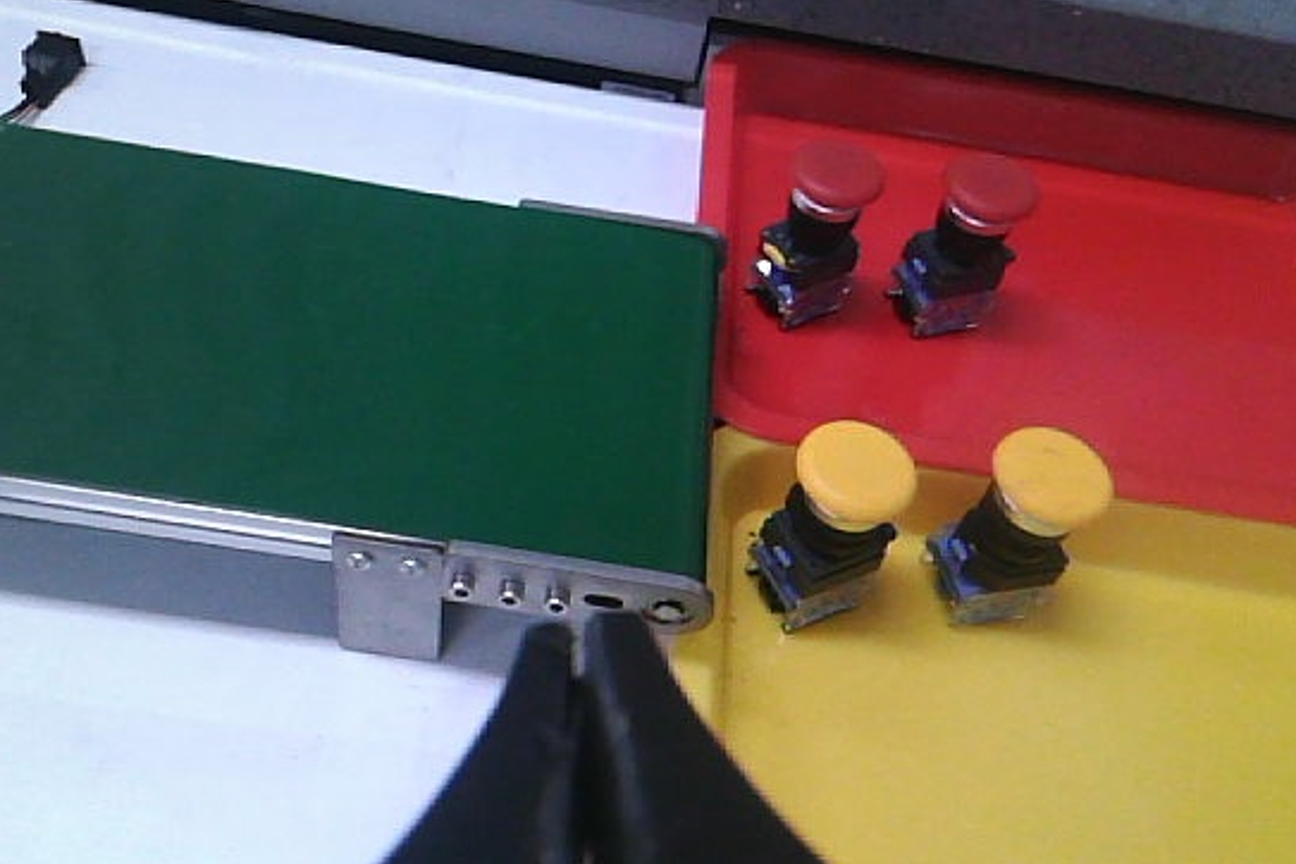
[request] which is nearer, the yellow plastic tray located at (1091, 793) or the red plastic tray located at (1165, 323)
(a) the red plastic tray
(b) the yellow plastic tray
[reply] b
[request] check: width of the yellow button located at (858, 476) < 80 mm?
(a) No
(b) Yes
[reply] b
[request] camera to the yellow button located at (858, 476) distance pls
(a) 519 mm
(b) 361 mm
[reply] b
